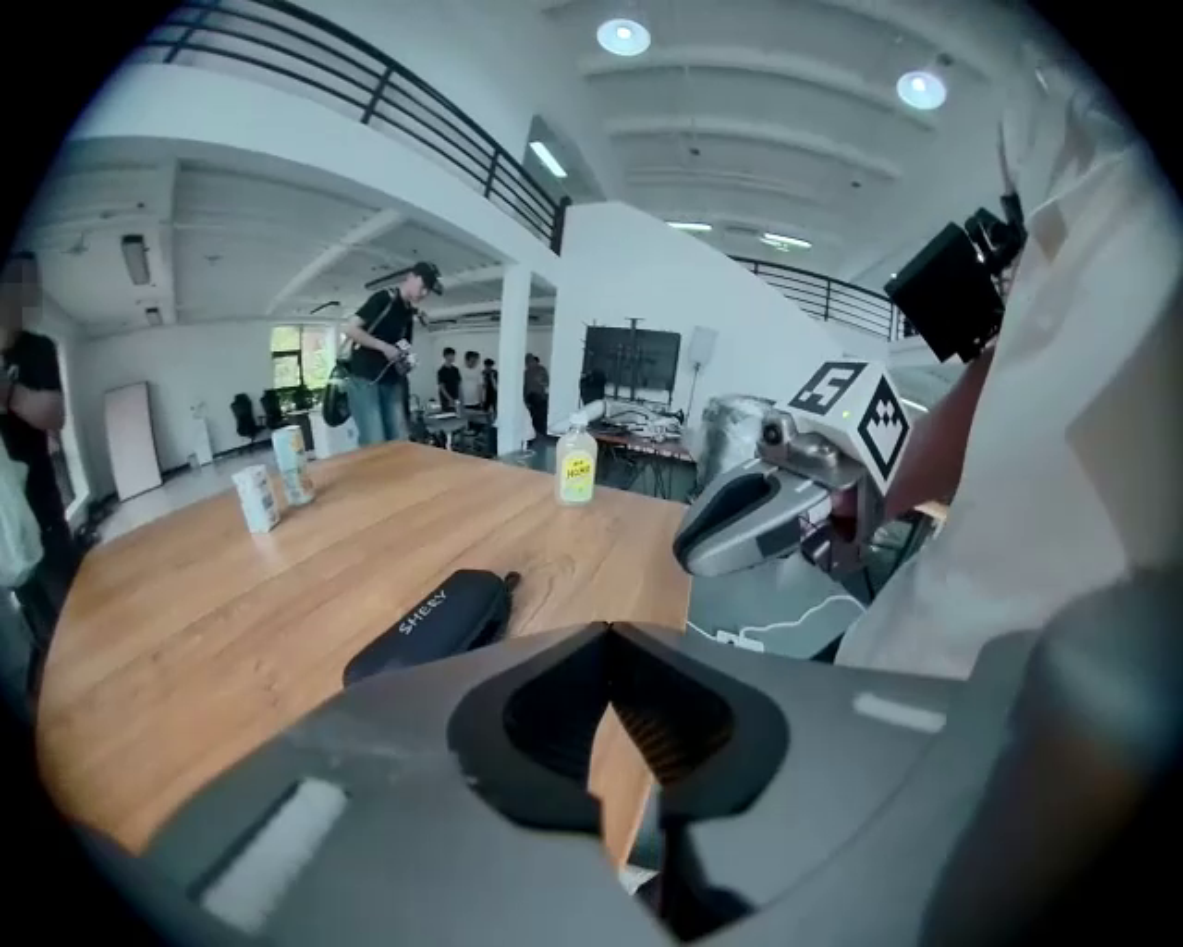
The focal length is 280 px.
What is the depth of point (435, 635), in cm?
17.7
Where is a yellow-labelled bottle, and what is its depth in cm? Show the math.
Location: (577, 444)
Edge pixels: (576, 415), (576, 504)
Size in the image = 504 - 415 = 89 px
Real size ~ 16.1 cm
Distance = focal length * real size / size in the image = 280 * 16.1 / 89 = 50.7 cm
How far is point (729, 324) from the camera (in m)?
2.842
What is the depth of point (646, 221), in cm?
274.7
